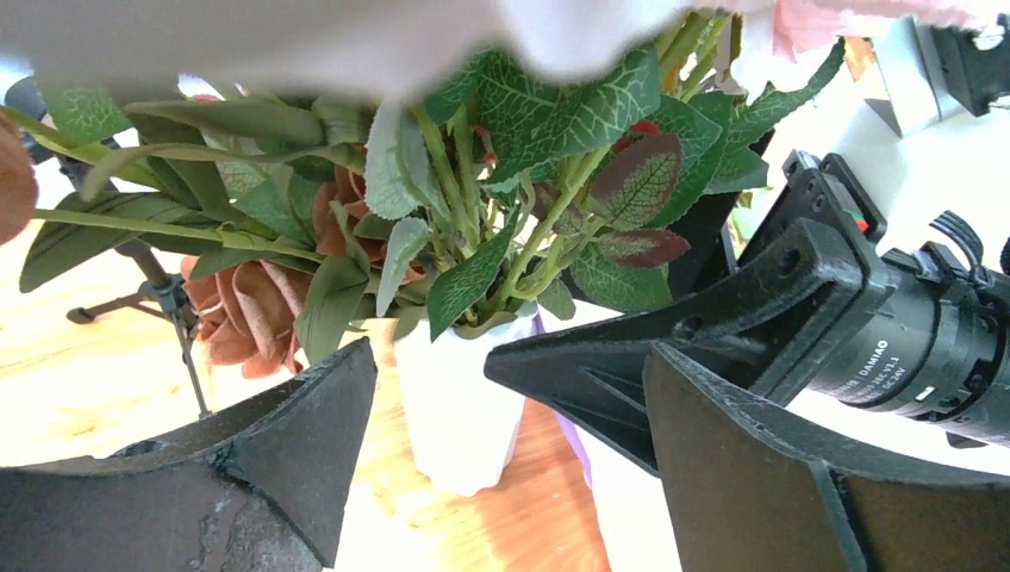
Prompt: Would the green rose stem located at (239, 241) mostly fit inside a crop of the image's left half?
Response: yes

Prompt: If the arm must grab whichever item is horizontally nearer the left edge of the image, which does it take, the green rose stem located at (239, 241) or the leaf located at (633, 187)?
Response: the green rose stem

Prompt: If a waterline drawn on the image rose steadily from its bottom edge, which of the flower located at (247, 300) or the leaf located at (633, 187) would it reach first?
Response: the flower

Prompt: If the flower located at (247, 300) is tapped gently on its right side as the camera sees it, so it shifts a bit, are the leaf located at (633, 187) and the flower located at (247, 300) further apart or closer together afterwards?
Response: further apart

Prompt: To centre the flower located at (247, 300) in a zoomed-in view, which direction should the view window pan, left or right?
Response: left

